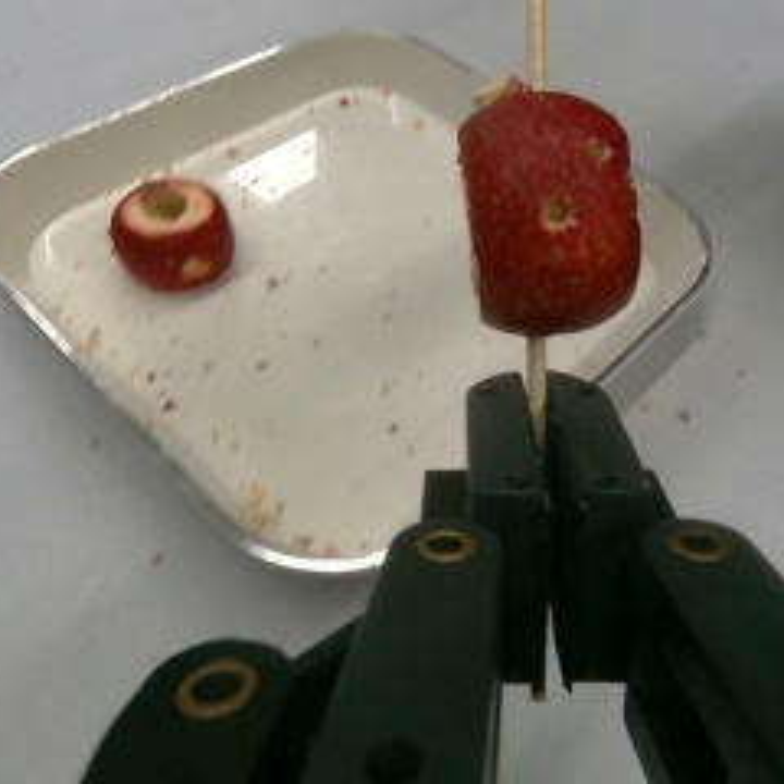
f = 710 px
Prompt: If the red cored fruit located at <171, 223> were knocked straight sideways toward the farther of the photo's left and right edges, which edge would it head for, right or left?
Response: Right.

Prompt: If every pixel's y is replaced by the image height minus y, which side of the red strawberry located at <540, 138> does the red cored fruit located at <171, 223> land on, right or left?
Response: Left.

Prompt: Would a stick that only spans the distance from the camera to the red cored fruit located at <171, 223> be long enough to touch the red strawberry located at <540, 138> from the camera?
Response: Yes.

Prompt: If an editor dragged the two together until they overlapped, respecting occlusion by depth, which of the red cored fruit located at <171, 223> or the red strawberry located at <540, 138> would stay fully visible?
Response: The red strawberry.

